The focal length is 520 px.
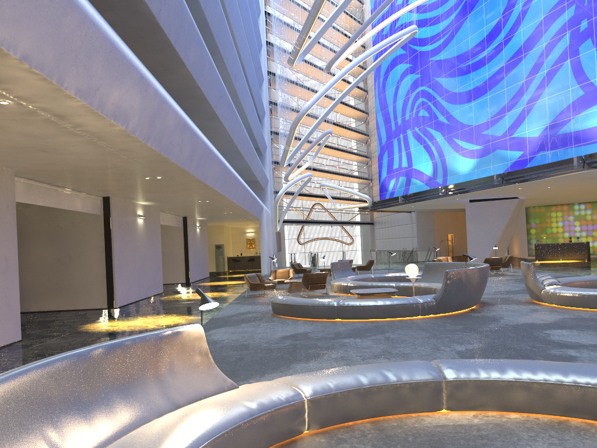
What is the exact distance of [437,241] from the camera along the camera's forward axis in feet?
153

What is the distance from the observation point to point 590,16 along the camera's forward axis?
21875 millimetres

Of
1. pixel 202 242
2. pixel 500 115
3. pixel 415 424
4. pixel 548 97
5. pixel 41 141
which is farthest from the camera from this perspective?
pixel 202 242

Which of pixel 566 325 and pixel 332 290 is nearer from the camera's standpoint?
pixel 566 325

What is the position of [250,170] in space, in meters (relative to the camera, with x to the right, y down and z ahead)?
(-3.13, -4.65, 33.60)

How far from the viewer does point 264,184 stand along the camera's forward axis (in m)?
37.8

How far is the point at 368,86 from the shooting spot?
59.9 m

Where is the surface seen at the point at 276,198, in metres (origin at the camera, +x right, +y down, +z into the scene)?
(-1.38, -2.71, 32.61)

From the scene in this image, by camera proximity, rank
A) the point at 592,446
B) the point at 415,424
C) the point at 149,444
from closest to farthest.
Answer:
1. the point at 149,444
2. the point at 592,446
3. the point at 415,424

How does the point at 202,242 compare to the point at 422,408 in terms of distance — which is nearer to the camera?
the point at 422,408

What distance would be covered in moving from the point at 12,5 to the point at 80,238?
12.4 metres

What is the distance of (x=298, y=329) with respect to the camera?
1012cm

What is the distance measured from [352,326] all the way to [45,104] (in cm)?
662

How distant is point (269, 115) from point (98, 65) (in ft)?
127

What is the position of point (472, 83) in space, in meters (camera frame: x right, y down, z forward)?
(9.99, -9.10, 29.66)

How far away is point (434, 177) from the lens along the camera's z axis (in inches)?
1332

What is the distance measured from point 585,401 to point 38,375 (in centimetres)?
425

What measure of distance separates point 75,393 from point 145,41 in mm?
10955

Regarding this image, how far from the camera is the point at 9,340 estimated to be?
9976 millimetres

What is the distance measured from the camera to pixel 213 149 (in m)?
13.6

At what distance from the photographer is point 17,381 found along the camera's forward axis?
2.98m

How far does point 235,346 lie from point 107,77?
461 centimetres

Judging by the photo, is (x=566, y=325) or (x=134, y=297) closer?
(x=566, y=325)
